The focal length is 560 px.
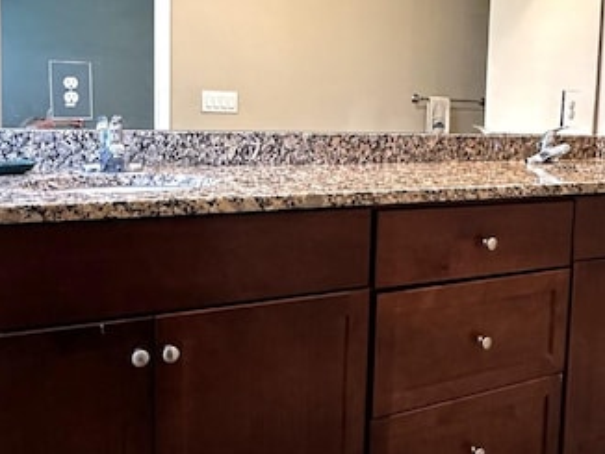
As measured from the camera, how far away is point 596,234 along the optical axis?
4.74ft

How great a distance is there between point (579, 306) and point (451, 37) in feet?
3.28

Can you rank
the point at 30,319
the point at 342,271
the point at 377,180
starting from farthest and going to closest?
the point at 377,180
the point at 342,271
the point at 30,319

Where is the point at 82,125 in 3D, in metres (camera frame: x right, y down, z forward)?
(-0.56, -0.26, 1.40)

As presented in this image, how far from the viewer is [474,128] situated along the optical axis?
6.52 ft

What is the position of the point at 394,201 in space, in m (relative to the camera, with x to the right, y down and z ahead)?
(0.18, -0.06, 1.13)

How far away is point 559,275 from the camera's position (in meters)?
1.40

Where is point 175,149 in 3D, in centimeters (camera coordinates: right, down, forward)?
(-34, -22, 151)

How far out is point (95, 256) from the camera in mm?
909

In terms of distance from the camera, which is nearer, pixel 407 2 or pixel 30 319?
pixel 30 319

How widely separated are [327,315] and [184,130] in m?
0.70

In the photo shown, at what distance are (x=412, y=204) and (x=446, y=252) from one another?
0.46ft

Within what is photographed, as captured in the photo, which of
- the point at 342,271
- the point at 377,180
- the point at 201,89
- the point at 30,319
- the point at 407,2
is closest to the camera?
the point at 30,319

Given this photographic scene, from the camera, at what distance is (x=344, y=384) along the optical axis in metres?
1.16

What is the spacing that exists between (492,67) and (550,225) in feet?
2.94

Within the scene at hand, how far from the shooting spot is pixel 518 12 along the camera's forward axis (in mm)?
2063

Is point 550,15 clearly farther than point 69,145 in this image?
Yes

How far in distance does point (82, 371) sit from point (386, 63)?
4.37ft

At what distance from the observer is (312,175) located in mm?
1395

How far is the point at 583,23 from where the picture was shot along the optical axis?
214 centimetres

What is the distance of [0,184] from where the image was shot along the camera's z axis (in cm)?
111

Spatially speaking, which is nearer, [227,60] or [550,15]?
[227,60]

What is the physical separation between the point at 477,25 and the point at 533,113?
41cm
